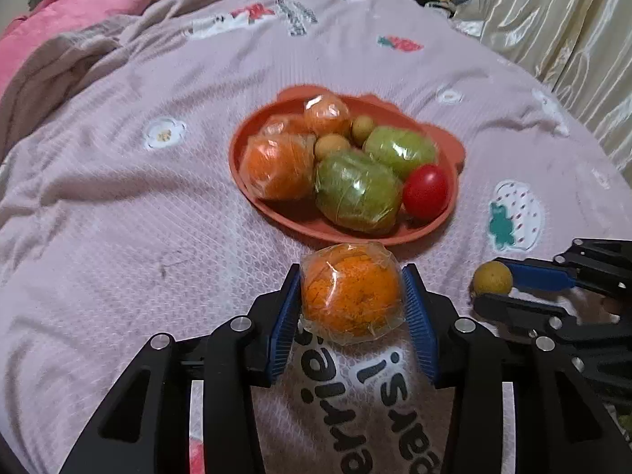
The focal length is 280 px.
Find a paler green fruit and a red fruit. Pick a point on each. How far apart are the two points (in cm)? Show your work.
Paler green fruit: at (357, 191), depth ≈ 14.5 cm
Red fruit: at (425, 193), depth ≈ 15.1 cm
Gap in the image plane ≈ 3.8 cm
Depth gap = 15.1 - 14.5 = 0.6 cm
Distance = sqrt(gap in the image plane^2 + depth gap^2) = sqrt(3.8^2 + 0.6^2) = 3.8 cm
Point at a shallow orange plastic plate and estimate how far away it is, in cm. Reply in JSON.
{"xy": [300, 216], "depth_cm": 15.8}
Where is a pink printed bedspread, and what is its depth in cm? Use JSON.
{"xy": [124, 232], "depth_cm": 12.9}
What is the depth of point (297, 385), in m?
0.112
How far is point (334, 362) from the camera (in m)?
0.123
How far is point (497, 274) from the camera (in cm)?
13.9
